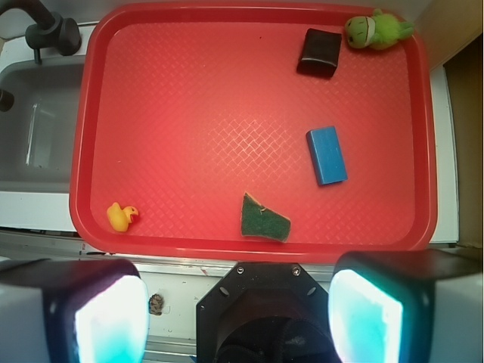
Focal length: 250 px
Estimate the black block near column 319, row 52's real width, not how big it looks in the image. [cm] Answer in a sentence.
I'd estimate 4.4 centimeters.
Order the grey sink near column 38, row 128 and the red tray near column 249, row 251 by distance to the camera: which is closest? Answer in a sentence.
The red tray is nearer.
Tell me how far into the scene the black block near column 319, row 52 sits, measured from the camera. [cm] Answer in a sentence.
The black block near column 319, row 52 sits about 29.3 centimeters away.
What is the depth value of the green plush toy near column 375, row 31 in cm? Tell me briefly.
About 28.6 centimeters.
